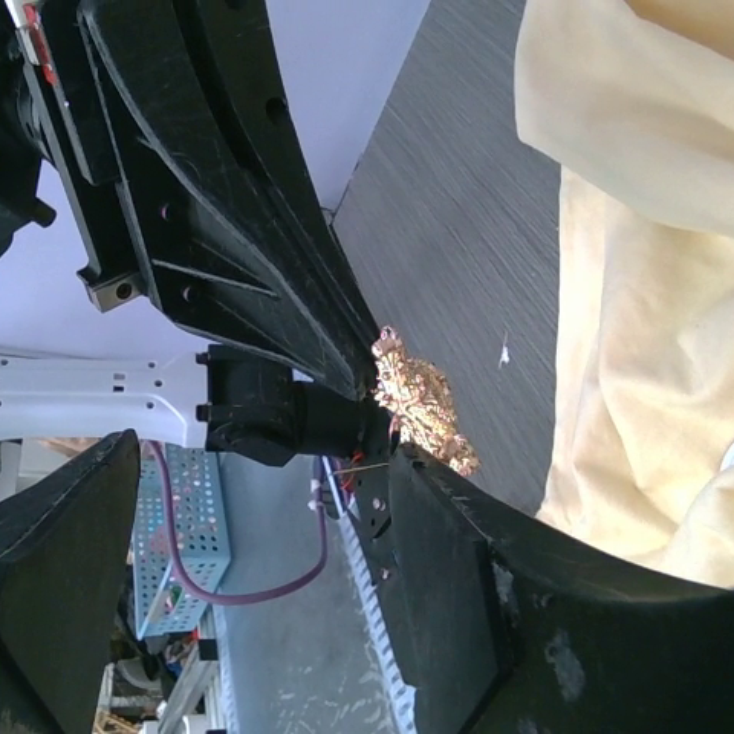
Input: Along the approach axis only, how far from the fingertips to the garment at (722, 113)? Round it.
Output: 0.14 m
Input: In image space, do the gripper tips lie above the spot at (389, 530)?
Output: yes
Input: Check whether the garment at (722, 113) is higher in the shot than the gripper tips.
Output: yes
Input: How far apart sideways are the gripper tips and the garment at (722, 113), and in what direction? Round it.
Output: 0.17 m to the right
